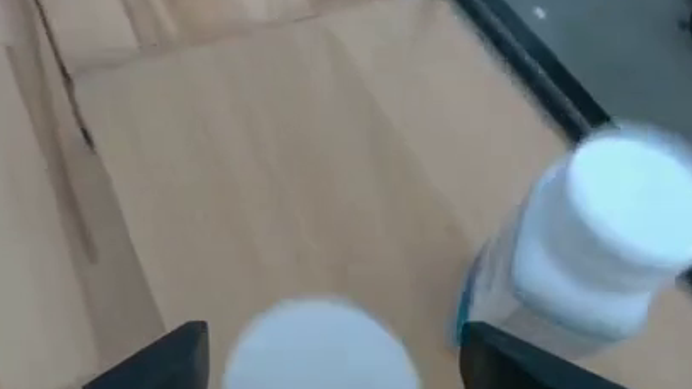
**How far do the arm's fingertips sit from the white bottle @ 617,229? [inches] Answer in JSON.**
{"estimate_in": 3.0}

